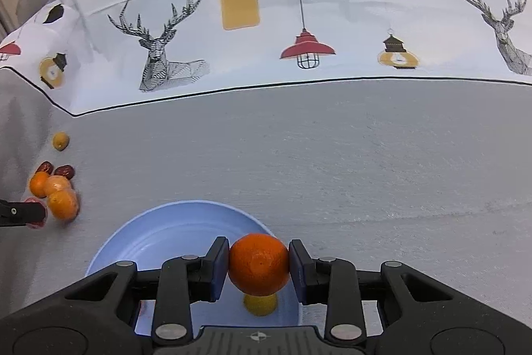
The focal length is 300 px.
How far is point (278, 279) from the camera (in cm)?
13.1
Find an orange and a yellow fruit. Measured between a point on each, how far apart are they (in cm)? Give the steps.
Orange: pixel (258, 258), depth ≈ 13.1 cm
Yellow fruit: pixel (62, 202), depth ≈ 29.6 cm
Difference across the image ≈ 23.2 cm
Depth difference = 29.6 − 13.1 = 16.5 cm
Total distance = √(difference across the image² + depth difference²) = √(23.2² + 16.5²) = 28.5 cm
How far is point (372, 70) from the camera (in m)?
0.38
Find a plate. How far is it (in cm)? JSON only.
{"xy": [174, 229], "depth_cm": 27.2}
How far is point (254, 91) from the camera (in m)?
0.40
